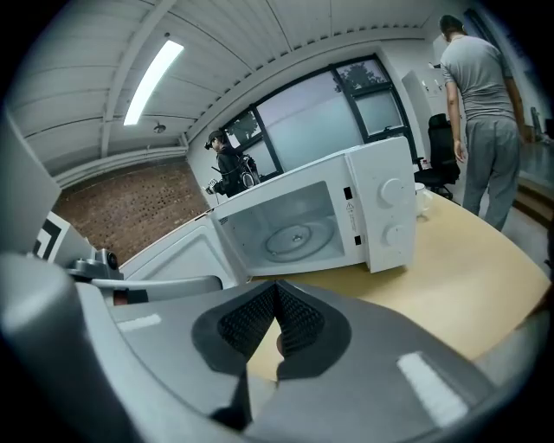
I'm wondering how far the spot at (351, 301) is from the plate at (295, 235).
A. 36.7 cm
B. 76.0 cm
A.
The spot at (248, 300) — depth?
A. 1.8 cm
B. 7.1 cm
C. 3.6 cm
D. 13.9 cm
B.
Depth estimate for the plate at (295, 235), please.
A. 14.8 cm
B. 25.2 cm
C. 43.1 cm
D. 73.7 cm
C.
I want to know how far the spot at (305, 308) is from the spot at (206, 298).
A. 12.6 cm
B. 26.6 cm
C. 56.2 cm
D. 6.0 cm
D.
